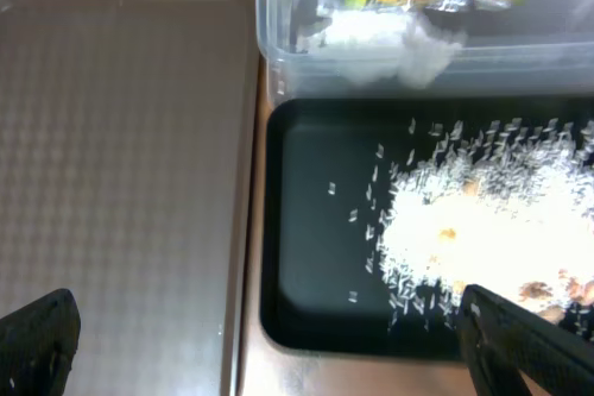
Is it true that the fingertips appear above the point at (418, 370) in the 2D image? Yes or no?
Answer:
Yes.
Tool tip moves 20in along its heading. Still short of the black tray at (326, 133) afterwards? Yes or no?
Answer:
No
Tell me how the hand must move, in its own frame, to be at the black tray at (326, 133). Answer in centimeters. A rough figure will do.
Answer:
Move 5cm to the right, 3cm down and 24cm forward.
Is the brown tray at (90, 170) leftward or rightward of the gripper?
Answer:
Easy: left.
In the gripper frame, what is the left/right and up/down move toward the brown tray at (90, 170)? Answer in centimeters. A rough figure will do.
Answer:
To center the brown tray at (90, 170) on the tool axis, the gripper moves 16cm to the left and 7cm down.
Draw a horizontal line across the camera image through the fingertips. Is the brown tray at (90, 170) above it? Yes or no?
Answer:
Yes.
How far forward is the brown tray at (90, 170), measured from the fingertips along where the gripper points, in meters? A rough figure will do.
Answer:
Approximately 0.25m.
